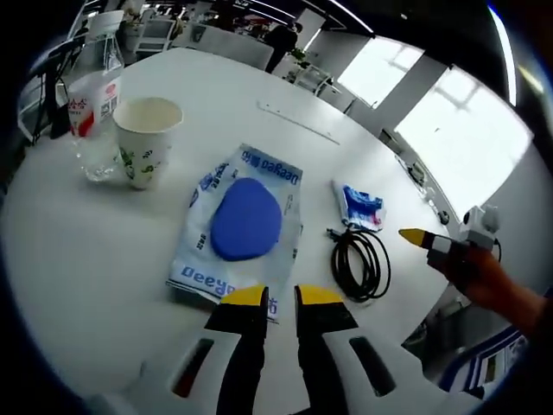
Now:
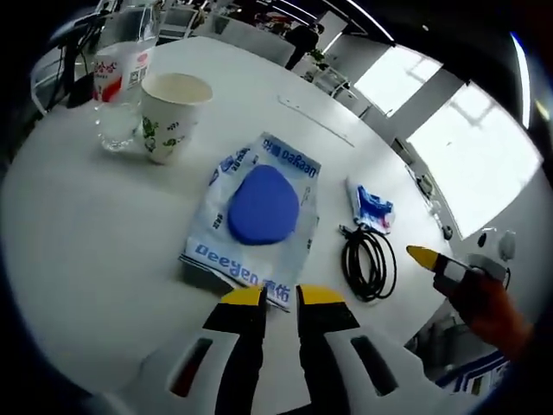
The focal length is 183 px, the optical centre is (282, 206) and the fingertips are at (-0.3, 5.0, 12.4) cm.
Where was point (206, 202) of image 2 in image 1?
[187, 224]
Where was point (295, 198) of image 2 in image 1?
[278, 208]
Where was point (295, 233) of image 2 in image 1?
[279, 244]
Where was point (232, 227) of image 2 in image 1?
[216, 246]
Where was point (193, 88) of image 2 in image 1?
[163, 113]
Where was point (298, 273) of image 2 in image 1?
[285, 284]
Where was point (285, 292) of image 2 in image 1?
[273, 304]
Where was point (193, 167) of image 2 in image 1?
[173, 188]
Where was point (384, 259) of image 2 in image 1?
[376, 258]
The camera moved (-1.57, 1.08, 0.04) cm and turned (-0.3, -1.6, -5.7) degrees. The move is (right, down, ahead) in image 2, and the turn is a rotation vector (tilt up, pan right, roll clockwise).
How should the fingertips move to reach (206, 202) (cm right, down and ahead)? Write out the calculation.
Same point in image 1: (187, 224)
Lens distortion: too large to triangulate
Depth ≈ 15.7 cm
Right of the camera ≈ -6.9 cm
Down from the camera ≈ -0.3 cm
Offset = (right, down, depth) − fingertips = (-6.9, -0.3, 15.7) − (-0.3, 5.0, 12.4) = (-6.6, -5.3, 3.3) cm
Is that point where the fingertips would close? no
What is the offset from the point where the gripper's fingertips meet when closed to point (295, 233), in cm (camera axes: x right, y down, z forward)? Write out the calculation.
Same point in image 1: (279, 244)
Lens distortion: small
With the camera's turn undone = (279, 244) rotated by (0.3, 1.6, 5.7) degrees = (280, 243)
Shift in x = 280 − 295 = -15 px
Pixels from centre = 280 − 282 = -2 px
Depth = (focal length × move right − pixels from centre × move ahead) ÷ shift = (183 × (-1.57) − (-2) × 0.04) ÷ (-15) = (-287.31 − (-0.08)) ÷ (-15) = -287.23 ÷ (-15) = 19.1 cm
Right of the camera = (x − centre x) × depth ÷ focal length = (295 − 282) × 19.1 ÷ 183 = 1.4 cm
Down from the camera = (y − centre y) × depth ÷ focal length = (233 − 206) × 19.1 ÷ 183 = 2.8 cm
Offset = (right, down, depth) − fingertips = (1.4, 2.8, 19.1) − (-0.3, 5.0, 12.4) = (1.7, -2.2, 6.7) cm
Is that point where the fingertips would close? no
